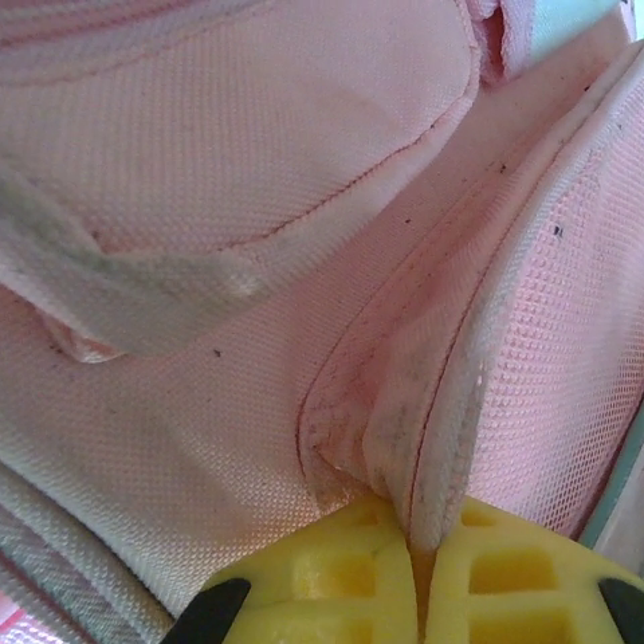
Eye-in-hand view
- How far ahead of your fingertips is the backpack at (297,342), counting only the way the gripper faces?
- 24mm
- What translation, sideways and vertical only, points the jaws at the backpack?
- Left: 22mm and up: 22mm
